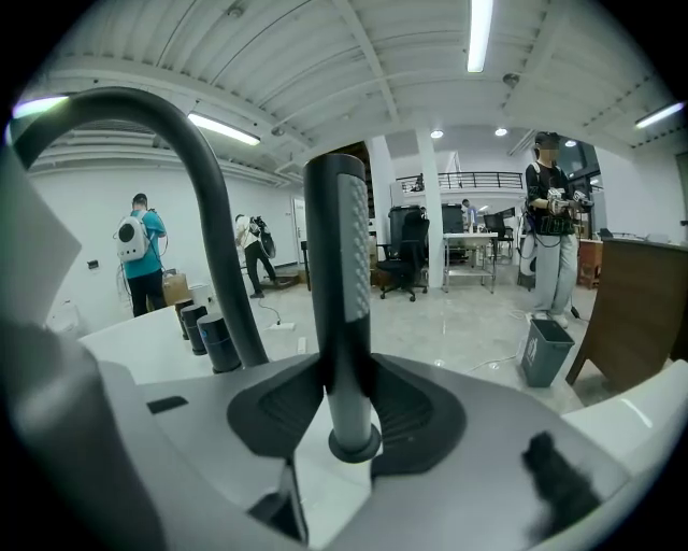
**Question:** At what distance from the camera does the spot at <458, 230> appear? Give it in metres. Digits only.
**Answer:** 2.44

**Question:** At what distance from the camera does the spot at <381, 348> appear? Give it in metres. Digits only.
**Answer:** 1.13

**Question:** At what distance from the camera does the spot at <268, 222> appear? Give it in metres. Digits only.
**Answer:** 3.89

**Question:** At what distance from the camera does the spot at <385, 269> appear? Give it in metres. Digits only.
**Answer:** 2.12

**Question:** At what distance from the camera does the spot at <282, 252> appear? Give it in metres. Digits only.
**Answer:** 4.38

